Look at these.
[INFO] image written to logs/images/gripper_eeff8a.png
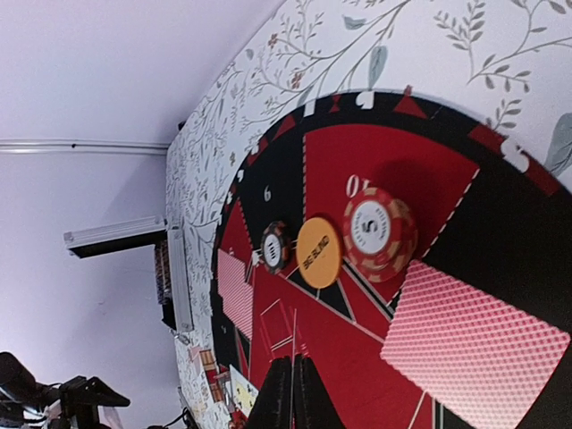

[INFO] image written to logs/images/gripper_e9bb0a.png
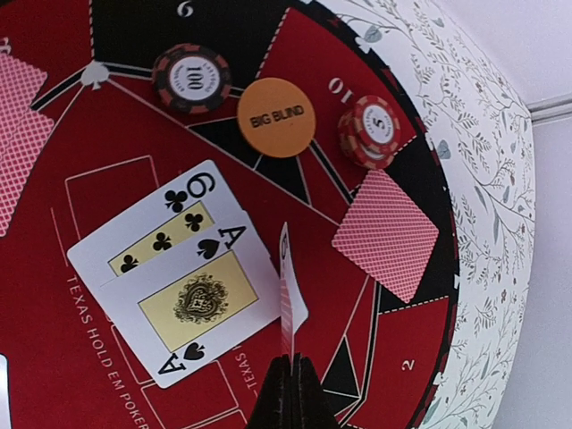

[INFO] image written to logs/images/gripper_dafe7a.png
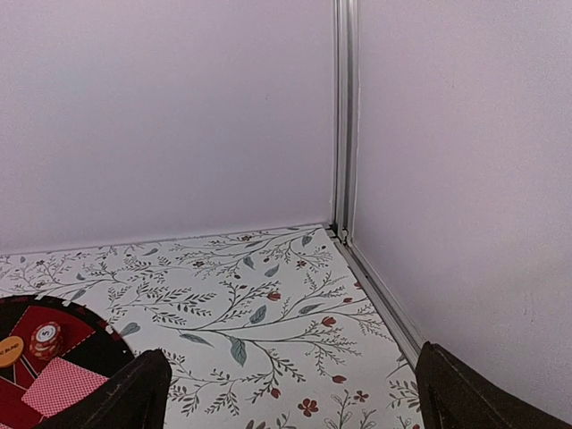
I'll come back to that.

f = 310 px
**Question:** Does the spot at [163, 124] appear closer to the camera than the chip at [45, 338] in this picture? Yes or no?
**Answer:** no

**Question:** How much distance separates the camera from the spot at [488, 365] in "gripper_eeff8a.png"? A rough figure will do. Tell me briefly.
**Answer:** The spot at [488, 365] in "gripper_eeff8a.png" sits 10 cm from the camera.

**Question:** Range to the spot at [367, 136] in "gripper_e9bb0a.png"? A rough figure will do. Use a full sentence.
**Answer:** Measured from the camera, the spot at [367, 136] in "gripper_e9bb0a.png" is 18 cm away.

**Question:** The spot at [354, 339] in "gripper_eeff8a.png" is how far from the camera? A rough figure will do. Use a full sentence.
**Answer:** Along the camera's viewing axis, the spot at [354, 339] in "gripper_eeff8a.png" is 18 cm out.

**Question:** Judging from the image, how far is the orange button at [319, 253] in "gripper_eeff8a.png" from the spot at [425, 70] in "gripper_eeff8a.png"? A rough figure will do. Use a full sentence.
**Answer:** Measured point to point, the orange button at [319, 253] in "gripper_eeff8a.png" and the spot at [425, 70] in "gripper_eeff8a.png" are 13 cm apart.

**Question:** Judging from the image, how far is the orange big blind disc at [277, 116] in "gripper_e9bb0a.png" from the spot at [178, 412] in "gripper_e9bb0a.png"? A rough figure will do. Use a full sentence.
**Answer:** The real-world distance between the orange big blind disc at [277, 116] in "gripper_e9bb0a.png" and the spot at [178, 412] in "gripper_e9bb0a.png" is approximately 18 cm.

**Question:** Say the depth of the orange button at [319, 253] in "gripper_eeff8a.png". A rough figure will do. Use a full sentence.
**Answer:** The orange button at [319, 253] in "gripper_eeff8a.png" lies at roughly 20 cm from the camera.

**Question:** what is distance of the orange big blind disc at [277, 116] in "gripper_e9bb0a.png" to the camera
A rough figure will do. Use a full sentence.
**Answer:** In camera coordinates, the orange big blind disc at [277, 116] in "gripper_e9bb0a.png" has a depth of 17 cm.

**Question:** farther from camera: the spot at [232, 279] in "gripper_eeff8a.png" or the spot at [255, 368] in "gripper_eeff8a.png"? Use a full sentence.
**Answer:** In terms of distance to the camera, between the spot at [232, 279] in "gripper_eeff8a.png" and the spot at [255, 368] in "gripper_eeff8a.png" the larger belongs to the spot at [232, 279] in "gripper_eeff8a.png".

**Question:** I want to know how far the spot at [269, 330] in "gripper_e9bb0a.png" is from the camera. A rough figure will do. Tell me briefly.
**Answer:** The depth of the spot at [269, 330] in "gripper_e9bb0a.png" is 16 cm.

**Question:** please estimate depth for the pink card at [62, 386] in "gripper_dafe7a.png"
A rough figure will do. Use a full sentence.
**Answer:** The distance between the lens and the pink card at [62, 386] in "gripper_dafe7a.png" is 21 cm.

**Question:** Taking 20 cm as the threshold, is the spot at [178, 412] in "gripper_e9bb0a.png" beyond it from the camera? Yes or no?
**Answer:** no

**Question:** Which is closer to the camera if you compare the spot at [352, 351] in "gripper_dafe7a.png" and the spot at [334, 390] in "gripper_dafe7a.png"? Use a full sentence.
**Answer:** Between the spot at [352, 351] in "gripper_dafe7a.png" and the spot at [334, 390] in "gripper_dafe7a.png", the one more in the foreground is the spot at [334, 390] in "gripper_dafe7a.png".

